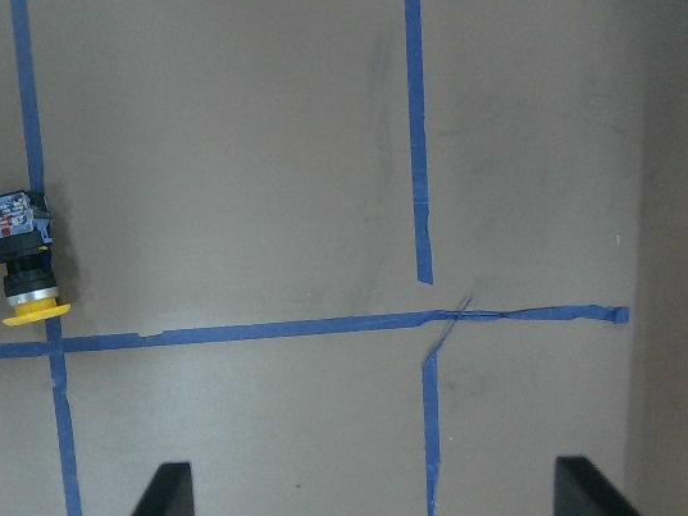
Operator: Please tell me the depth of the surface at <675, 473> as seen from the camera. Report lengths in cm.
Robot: 42.0
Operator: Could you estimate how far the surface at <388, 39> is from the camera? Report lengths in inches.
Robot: 14.7
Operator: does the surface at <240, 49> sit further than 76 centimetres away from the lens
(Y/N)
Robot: N
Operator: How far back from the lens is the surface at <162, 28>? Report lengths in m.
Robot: 0.364
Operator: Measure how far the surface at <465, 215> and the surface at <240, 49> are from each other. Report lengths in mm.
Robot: 179
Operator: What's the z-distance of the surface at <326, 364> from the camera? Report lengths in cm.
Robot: 39.7
